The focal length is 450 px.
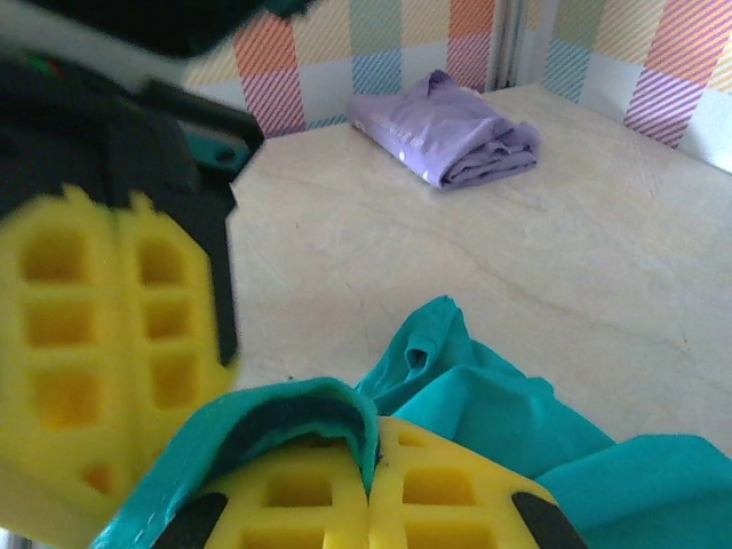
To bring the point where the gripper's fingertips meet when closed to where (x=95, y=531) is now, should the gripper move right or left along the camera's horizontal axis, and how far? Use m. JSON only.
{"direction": "left", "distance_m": 0.046}

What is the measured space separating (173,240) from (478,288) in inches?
13.37

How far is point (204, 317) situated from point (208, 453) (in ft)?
0.131

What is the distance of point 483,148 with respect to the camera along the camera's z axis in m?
0.520

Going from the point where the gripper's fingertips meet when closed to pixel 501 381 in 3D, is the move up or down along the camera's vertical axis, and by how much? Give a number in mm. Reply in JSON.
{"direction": "down", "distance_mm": 29}

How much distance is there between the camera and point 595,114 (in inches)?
25.96

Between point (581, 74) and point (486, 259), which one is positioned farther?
point (581, 74)

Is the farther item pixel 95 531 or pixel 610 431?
pixel 610 431

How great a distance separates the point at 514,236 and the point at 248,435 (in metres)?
0.426

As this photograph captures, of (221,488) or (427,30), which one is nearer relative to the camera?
(221,488)

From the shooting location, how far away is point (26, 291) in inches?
2.79

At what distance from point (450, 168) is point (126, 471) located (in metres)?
0.474

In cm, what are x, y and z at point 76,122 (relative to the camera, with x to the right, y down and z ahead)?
(-5.6, -3.0, 8.8)

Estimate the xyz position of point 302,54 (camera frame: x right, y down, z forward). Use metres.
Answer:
(-0.086, -0.327, 0.658)

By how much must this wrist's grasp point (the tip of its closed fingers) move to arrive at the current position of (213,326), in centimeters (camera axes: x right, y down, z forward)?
(-3.3, -2.4, 0.4)

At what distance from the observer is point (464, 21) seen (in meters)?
0.732

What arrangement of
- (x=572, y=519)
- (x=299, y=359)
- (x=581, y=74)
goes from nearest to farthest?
(x=572, y=519) → (x=299, y=359) → (x=581, y=74)

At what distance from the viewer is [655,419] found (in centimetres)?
29.8

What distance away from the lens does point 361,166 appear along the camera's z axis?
57.8 centimetres

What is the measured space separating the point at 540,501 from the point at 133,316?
0.075 m

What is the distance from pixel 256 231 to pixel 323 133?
245mm

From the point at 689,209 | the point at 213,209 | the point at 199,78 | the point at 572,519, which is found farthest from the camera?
the point at 199,78

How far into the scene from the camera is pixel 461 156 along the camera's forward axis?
502 mm

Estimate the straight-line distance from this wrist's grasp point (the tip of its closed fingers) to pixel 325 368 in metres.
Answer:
0.255

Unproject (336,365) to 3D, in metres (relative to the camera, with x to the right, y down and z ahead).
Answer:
(-0.018, 0.069, 0.346)

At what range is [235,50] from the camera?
619 millimetres

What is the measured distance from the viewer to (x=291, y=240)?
46.8 cm
